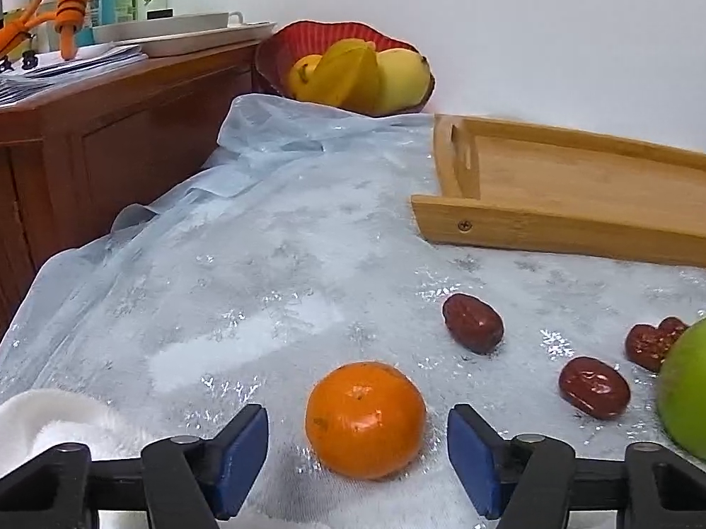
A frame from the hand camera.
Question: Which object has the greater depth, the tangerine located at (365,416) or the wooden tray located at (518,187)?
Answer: the wooden tray

